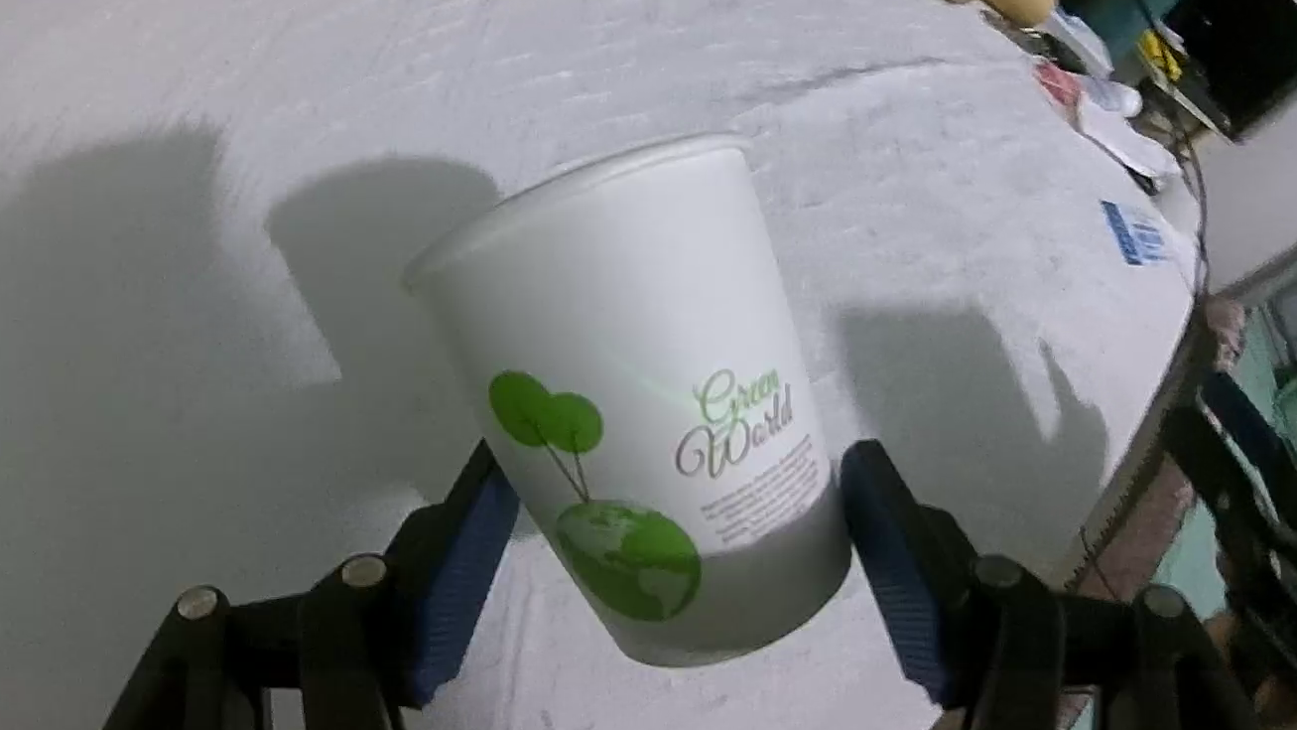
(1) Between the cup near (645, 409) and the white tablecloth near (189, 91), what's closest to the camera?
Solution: the cup
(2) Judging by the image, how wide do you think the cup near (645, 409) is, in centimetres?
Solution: about 5.2 cm
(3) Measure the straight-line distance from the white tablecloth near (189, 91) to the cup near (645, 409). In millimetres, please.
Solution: about 214 mm
